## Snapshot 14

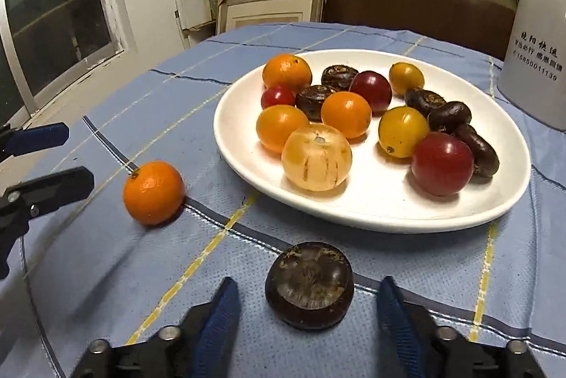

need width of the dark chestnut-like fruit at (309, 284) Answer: 4.1 centimeters
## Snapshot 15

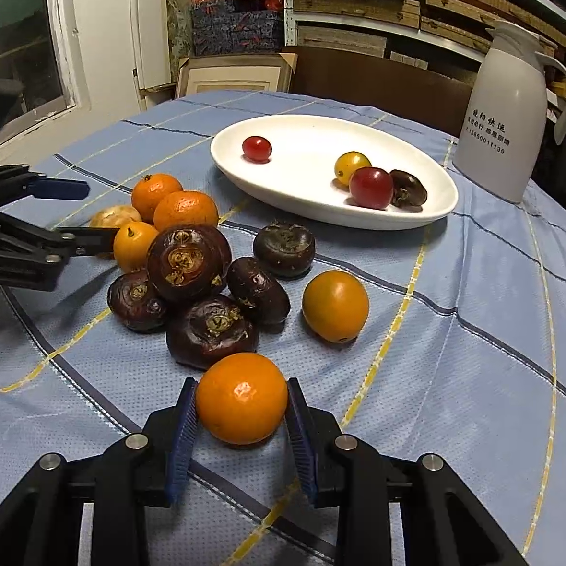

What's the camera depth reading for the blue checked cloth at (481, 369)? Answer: 13.9 centimeters
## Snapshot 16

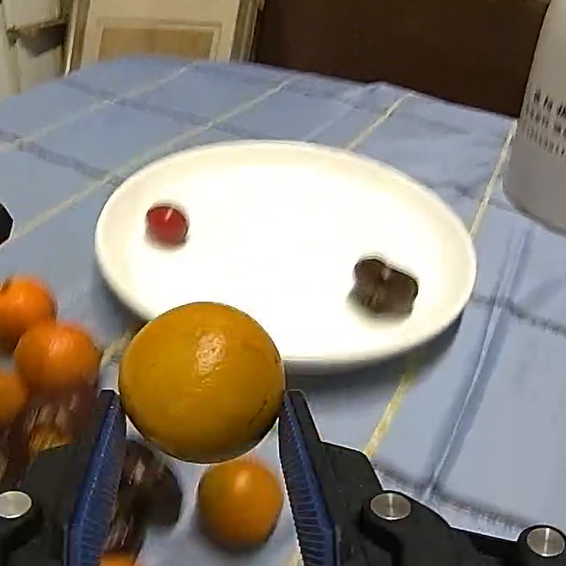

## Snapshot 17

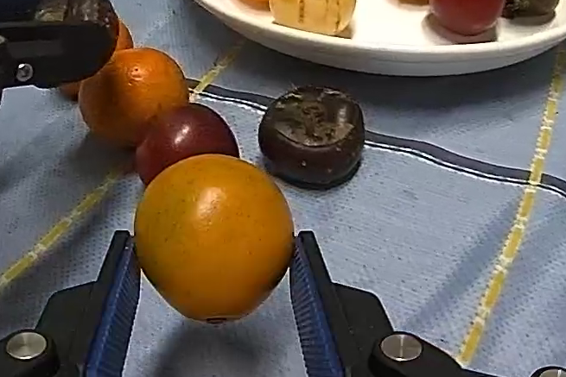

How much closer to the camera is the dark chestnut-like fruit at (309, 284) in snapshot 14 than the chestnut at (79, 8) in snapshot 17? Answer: 6.2 centimeters
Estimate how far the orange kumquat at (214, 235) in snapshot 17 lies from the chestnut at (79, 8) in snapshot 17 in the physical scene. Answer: 10.5 centimeters
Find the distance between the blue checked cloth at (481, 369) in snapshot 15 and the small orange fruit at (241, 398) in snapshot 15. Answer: 15.6 centimeters
